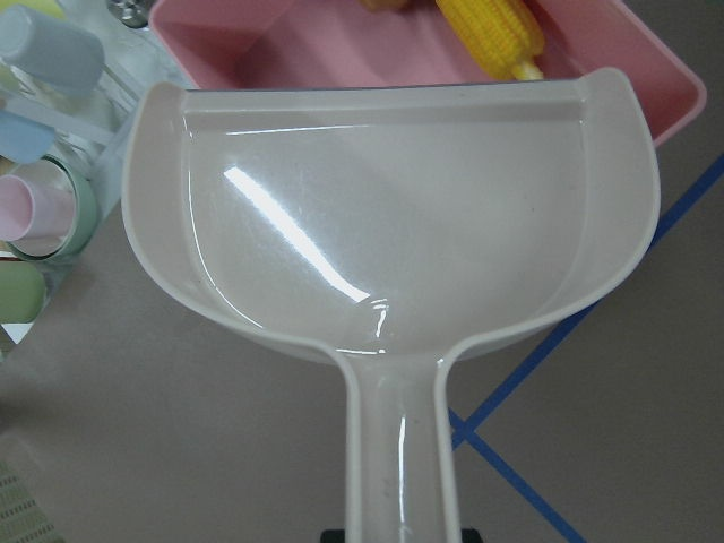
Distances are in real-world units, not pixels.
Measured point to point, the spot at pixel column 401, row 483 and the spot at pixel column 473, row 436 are 32 centimeters apart.
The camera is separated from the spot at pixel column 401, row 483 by 15 centimeters.
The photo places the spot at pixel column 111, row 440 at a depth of 56 centimeters.
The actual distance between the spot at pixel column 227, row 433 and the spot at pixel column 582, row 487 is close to 33 centimeters.
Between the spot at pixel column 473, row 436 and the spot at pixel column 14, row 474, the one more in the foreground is the spot at pixel column 473, row 436.
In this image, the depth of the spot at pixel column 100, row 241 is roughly 59 centimeters.
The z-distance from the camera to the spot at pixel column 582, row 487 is 43 centimeters.
